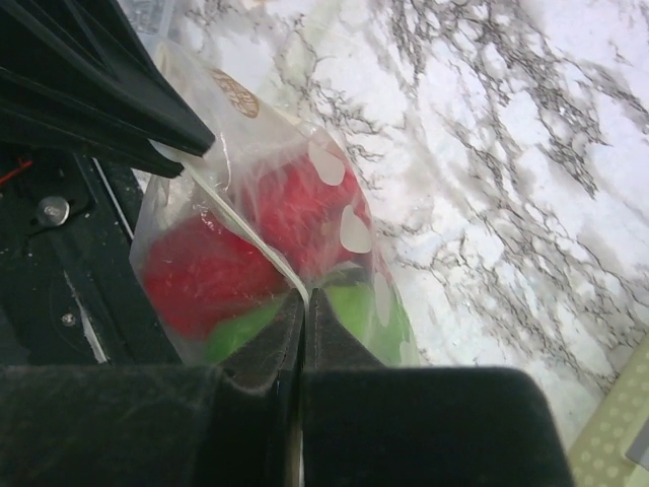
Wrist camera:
The surface at column 561, row 402 sits 13.8in from the camera.
Between the surface at column 145, row 240 and the surface at column 454, row 260, the lens is nearest to the surface at column 145, row 240.
In camera coordinates, the surface at column 609, row 80 has a depth of 15.6in.
The surface at column 561, row 66 sits 15.7in from the camera.
The z-distance from the camera to the surface at column 558, row 359 is 14.0in.
Seen from the camera, the surface at column 553, row 314 lies at a depth of 14.2in.
The direct distance between the surface at column 561, row 402 and the surface at column 558, row 359 works out to 1.5in.
